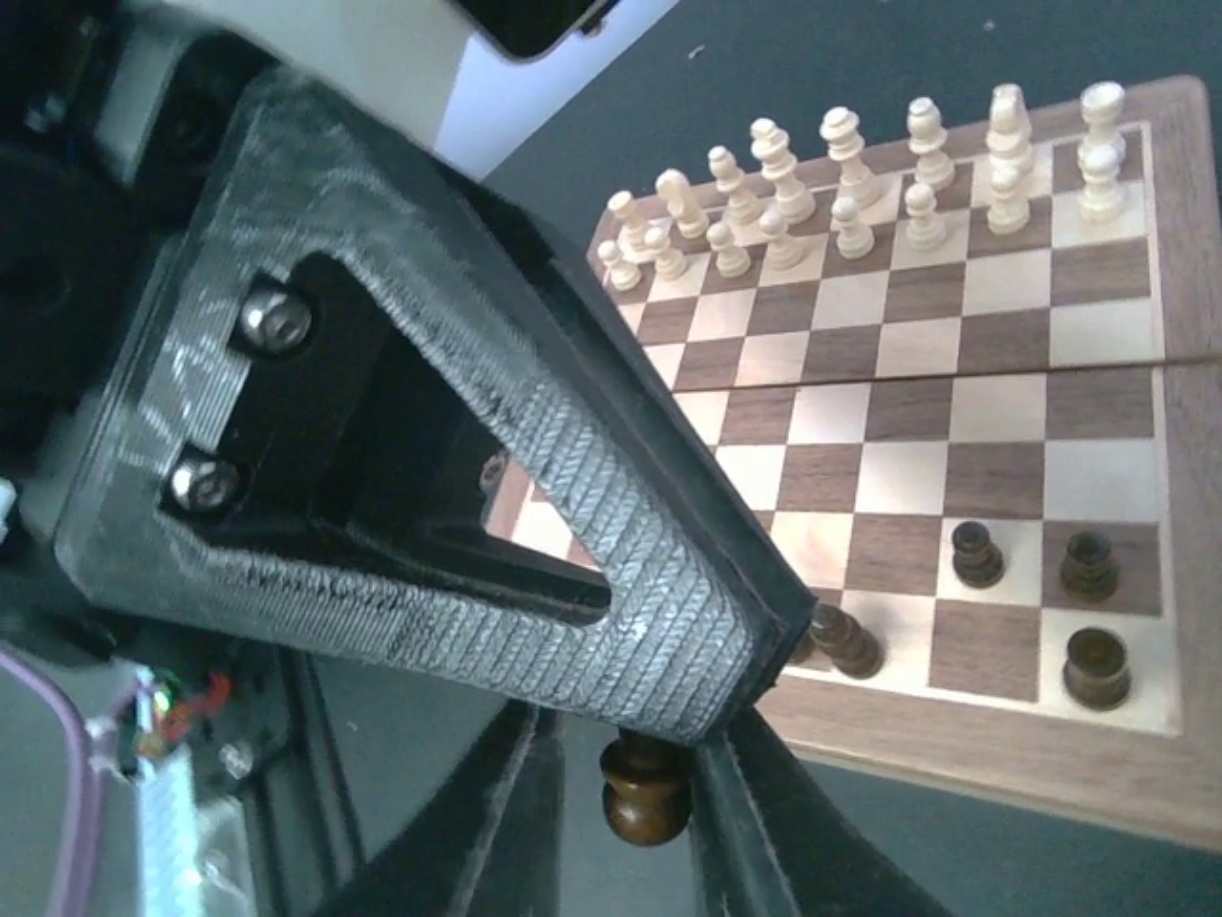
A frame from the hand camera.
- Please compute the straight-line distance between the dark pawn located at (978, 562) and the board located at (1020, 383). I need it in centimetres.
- around 7.8 cm
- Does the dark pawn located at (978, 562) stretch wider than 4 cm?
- no
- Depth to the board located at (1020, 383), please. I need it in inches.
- around 10.6 in
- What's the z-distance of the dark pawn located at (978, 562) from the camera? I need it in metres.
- around 0.231 m
